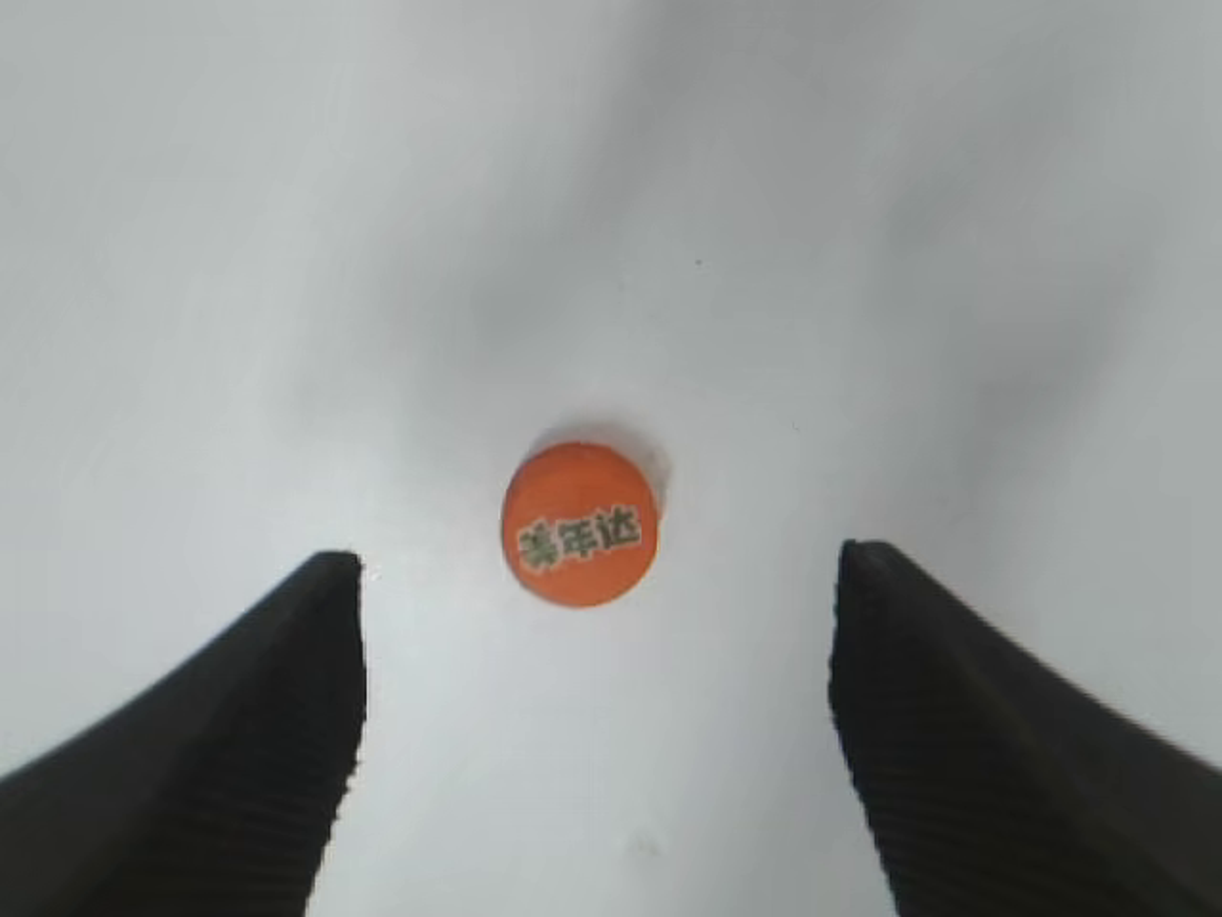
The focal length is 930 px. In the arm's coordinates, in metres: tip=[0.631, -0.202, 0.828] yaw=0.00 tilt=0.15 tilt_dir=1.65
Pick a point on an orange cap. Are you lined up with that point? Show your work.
Orange cap: at (579, 524)
Where the gripper would land: (604, 512)
Offset right in the image ≈ -0.004 m
Offset up in the image ≈ -0.002 m
Image right, in the arm's axes = (cos(yaw), sin(yaw)) = (cos(0.00), sin(0.00)) = (1.000, 0.000)
Image up, in the arm's axes = (-sin(yaw), cos(yaw)) = (0.000, 1.000)
Move = offset right · image right + offset up · image up = -0.004 · (1.000, 0.000) + (-0.002) · (0.000, 1.000) = (-0.004, -0.002) m
New position = tip + move = (0.631, -0.202) + (-0.004, -0.002) = (0.627, -0.204) m
Distance to move = √((-0.004)² + (-0.002)²) = 0.004 m
Lined up (within 0.02 m)? 0.004 < 0.02, so yes
